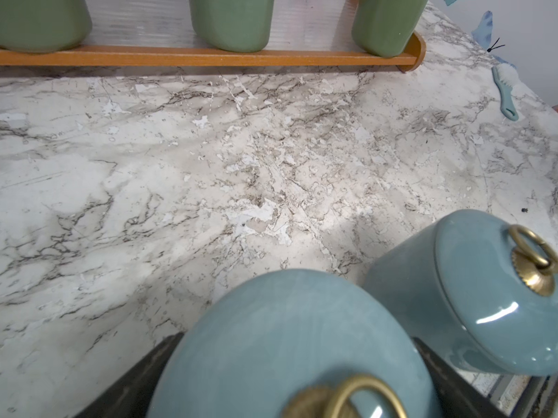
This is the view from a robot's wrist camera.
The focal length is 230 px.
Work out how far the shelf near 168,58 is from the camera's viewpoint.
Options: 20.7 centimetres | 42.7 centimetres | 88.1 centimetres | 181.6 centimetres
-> 20.7 centimetres
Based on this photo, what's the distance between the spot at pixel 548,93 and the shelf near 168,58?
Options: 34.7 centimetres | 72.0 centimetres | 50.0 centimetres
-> 72.0 centimetres
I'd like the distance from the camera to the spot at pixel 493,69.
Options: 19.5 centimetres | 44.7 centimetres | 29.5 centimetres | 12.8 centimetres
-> 44.7 centimetres
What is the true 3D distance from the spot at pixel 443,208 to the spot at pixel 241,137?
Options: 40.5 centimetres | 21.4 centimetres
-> 21.4 centimetres
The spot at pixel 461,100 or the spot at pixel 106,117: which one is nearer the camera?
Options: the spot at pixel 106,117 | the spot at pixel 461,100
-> the spot at pixel 106,117
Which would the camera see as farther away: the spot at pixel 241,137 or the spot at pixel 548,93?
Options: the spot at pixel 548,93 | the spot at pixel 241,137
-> the spot at pixel 548,93
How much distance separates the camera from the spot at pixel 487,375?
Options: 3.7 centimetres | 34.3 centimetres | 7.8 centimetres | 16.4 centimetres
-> 16.4 centimetres
